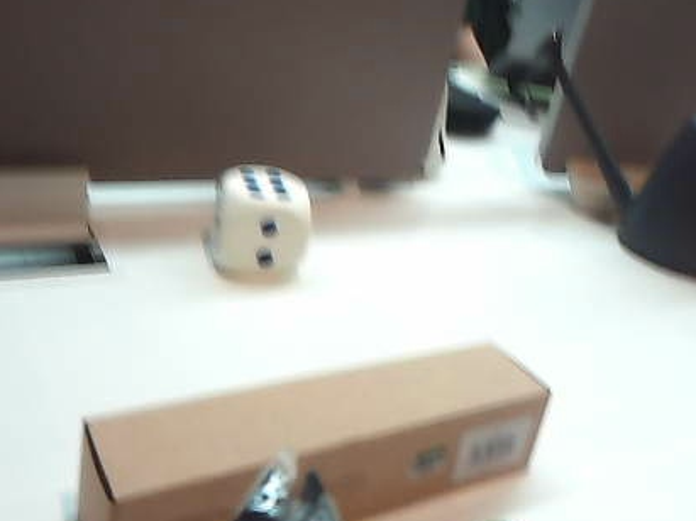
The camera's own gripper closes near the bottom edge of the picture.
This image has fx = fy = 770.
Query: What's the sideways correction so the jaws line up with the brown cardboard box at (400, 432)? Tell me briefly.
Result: About 2.9 cm right.
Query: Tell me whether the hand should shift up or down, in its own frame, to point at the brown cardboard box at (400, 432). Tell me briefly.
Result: Move down.
